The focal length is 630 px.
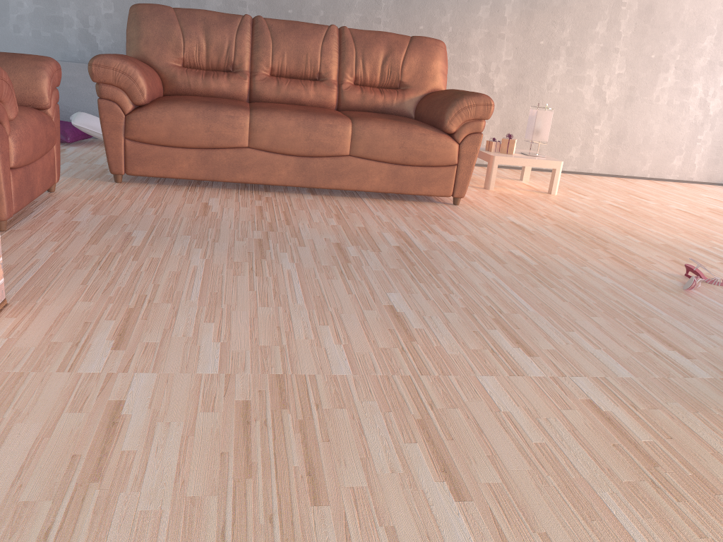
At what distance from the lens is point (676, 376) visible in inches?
69.6

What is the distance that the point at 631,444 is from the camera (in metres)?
1.40

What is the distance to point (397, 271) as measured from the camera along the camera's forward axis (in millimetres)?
2416

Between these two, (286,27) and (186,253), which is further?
(286,27)

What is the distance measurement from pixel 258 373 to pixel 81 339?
1.56 ft

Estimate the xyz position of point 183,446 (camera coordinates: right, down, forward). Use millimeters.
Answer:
(-347, 343, 1222)

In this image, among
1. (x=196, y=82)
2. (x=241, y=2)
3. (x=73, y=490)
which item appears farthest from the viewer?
(x=241, y=2)

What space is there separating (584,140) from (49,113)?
4.41 metres

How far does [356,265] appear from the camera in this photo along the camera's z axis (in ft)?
7.97

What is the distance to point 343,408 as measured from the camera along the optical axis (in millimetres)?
1416

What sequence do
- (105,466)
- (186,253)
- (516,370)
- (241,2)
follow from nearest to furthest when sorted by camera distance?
(105,466) → (516,370) → (186,253) → (241,2)

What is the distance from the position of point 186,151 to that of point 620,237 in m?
2.39

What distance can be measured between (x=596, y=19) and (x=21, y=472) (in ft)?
18.0

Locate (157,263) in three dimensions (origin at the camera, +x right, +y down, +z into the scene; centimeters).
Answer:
(-72, -3, 221)

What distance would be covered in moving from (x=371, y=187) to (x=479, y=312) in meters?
1.67

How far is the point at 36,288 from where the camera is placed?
189 cm

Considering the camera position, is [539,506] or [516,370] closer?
[539,506]

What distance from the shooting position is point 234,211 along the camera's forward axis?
3045 millimetres

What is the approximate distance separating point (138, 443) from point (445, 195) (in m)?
2.76

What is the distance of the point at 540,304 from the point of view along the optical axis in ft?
7.30

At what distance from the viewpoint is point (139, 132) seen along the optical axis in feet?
10.7

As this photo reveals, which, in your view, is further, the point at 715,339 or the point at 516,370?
the point at 715,339

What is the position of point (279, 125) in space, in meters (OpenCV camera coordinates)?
(-0.44, -0.78, 3.38)
